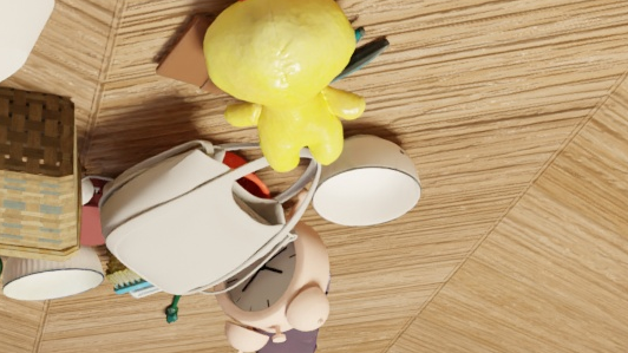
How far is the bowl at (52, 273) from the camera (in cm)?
126.3
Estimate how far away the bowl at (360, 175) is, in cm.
113.9
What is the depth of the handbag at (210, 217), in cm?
111.1
